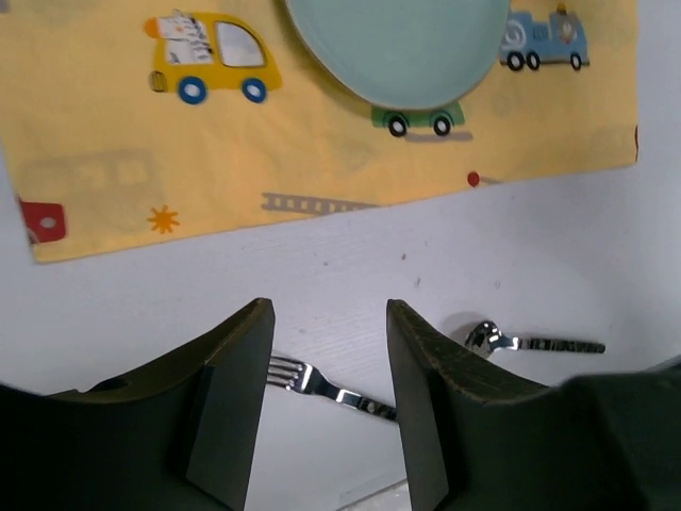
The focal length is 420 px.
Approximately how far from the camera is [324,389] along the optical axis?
1.115 feet

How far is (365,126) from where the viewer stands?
0.328 metres

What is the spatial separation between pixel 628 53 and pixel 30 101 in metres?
0.533

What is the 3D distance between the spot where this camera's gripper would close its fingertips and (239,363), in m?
0.049

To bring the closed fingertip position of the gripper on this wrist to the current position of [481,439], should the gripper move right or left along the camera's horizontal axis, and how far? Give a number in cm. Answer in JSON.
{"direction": "right", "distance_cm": 2.4}

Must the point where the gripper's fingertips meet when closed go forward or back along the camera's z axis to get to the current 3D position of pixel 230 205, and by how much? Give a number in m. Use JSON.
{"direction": "forward", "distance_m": 0.147}

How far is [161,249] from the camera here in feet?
0.928

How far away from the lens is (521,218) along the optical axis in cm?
40.2

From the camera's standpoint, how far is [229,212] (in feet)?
0.974

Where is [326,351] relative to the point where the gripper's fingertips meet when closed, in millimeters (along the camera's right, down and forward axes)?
(-8, 57, 190)

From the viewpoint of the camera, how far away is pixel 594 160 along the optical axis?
1.411 ft

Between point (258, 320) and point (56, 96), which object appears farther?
point (56, 96)

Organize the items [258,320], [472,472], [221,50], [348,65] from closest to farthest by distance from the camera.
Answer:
[472,472] → [258,320] → [221,50] → [348,65]

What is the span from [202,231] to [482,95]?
267mm

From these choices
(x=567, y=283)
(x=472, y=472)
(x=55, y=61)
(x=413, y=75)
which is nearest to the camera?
(x=472, y=472)

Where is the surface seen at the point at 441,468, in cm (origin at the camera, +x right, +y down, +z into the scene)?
(1.7, 3.6, 7.1)

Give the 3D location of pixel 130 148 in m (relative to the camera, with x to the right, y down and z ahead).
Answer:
(-0.138, -0.073, 0.268)

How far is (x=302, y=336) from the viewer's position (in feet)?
1.083

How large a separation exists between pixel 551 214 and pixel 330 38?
0.273 m

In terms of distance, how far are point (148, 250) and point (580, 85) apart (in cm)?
42.5

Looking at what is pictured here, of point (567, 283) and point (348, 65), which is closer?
point (348, 65)

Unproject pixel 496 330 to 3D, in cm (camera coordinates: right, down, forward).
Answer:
(14.6, 6.6, 39.6)

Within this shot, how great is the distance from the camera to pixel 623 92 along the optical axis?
0.434m

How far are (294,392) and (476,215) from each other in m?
0.223

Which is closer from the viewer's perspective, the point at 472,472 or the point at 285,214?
the point at 472,472

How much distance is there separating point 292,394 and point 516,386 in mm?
282

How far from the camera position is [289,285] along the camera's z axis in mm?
321
